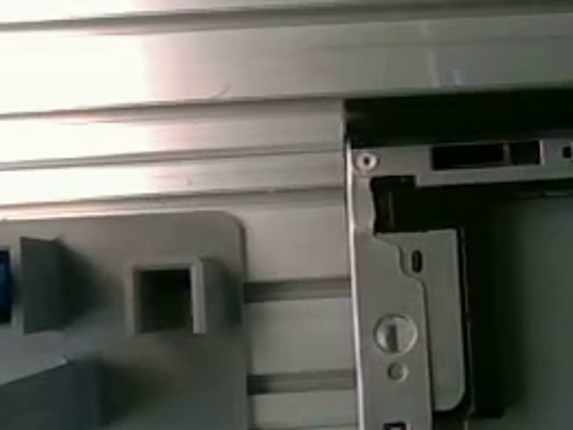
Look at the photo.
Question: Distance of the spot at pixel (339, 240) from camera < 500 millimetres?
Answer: yes

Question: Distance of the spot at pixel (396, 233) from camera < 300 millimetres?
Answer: yes

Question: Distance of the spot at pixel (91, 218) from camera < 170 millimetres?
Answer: no

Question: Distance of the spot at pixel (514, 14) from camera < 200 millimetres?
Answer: no

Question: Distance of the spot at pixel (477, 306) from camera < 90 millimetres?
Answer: no

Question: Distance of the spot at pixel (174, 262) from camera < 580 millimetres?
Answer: yes

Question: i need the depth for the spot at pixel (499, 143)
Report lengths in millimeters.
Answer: roughly 207 millimetres

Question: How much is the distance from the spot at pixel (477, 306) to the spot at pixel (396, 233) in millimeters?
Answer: roughly 27 millimetres

